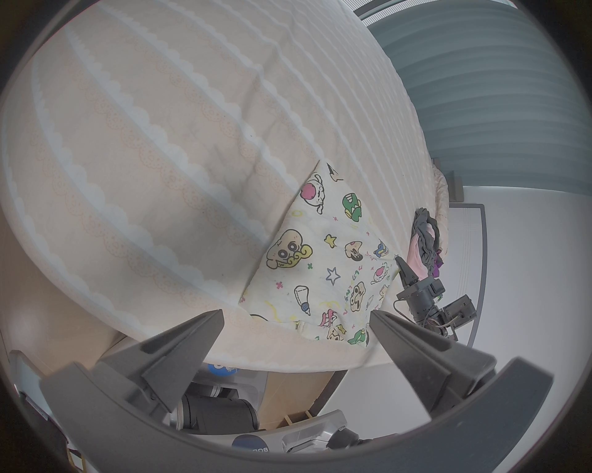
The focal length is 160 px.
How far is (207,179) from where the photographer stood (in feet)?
0.449

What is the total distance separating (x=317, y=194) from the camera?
0.625 ft

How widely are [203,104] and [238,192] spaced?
0.347ft

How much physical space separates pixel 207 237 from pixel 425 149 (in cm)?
127.6

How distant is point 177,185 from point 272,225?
107mm

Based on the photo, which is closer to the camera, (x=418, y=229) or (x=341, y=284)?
(x=341, y=284)

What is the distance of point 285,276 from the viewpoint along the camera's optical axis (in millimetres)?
158

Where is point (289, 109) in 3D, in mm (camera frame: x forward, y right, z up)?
(186, -9, 177)

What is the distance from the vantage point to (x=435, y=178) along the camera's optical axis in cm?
99.3

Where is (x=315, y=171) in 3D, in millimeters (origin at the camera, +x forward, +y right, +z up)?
(205, 27, 88)

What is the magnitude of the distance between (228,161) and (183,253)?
0.332ft

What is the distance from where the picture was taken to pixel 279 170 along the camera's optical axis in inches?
7.30

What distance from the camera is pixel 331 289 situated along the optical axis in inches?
7.71

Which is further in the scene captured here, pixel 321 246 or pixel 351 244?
pixel 351 244

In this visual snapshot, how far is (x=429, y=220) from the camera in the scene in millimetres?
606

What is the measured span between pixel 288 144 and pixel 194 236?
15.6 cm

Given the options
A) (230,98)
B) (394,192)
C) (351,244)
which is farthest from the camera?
(394,192)

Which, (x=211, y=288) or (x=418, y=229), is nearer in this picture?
(x=211, y=288)

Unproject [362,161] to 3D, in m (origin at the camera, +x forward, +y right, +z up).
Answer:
(0.298, 0.137, 0.156)

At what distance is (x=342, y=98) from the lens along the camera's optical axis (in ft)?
0.835

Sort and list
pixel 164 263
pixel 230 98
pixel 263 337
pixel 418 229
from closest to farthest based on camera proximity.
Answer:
pixel 164 263, pixel 230 98, pixel 263 337, pixel 418 229

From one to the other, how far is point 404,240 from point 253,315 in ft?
1.804

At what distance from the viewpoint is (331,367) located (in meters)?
0.298
